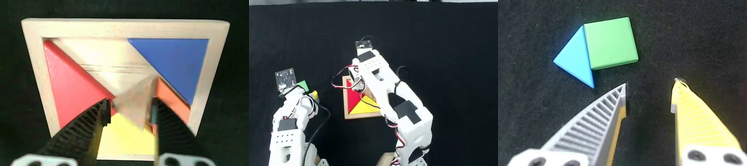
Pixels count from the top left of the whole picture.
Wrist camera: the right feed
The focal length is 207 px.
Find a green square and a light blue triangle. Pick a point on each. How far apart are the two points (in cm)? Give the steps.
Green square: at (610, 42), depth ~ 15.3 cm
Light blue triangle: at (575, 59), depth ~ 14.8 cm
Difference in the image plane ~ 2.7 cm
Depth difference = 15.3 - 14.8 = 0.5 cm
Distance = sqrt(difference in the image plane**2 + depth difference**2) = sqrt(2.7**2 + 0.5**2) = 2.7 cm
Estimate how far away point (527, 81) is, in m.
0.149
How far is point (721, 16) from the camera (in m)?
0.178
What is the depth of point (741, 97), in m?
0.164
